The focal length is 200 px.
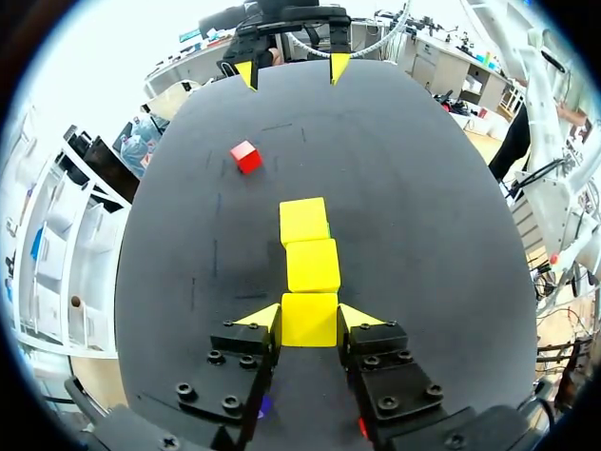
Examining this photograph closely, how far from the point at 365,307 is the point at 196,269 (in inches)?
7.88

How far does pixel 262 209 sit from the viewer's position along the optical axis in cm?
24.5

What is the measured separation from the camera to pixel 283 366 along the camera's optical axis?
16.4 centimetres

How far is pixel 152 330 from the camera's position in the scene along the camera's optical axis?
0.188 m

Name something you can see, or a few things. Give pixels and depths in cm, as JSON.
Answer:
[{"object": "yellow cube", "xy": [309, 319], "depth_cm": 10.1}]

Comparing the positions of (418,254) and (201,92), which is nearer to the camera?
(418,254)

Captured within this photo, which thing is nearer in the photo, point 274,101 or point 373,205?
point 373,205

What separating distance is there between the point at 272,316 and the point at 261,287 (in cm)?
11.8

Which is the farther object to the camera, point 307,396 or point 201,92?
point 201,92

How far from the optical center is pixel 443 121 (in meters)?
0.298

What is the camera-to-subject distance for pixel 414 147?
0.268 meters

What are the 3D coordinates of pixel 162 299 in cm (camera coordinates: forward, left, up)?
(20.7, 18.6, -9.6)

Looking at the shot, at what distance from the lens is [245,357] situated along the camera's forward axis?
65 mm

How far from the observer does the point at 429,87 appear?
1.204 m

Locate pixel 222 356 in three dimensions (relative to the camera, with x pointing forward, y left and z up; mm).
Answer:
(63, 32, -52)

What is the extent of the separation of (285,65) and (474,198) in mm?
609

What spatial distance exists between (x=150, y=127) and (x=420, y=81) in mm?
2605

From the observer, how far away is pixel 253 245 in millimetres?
225
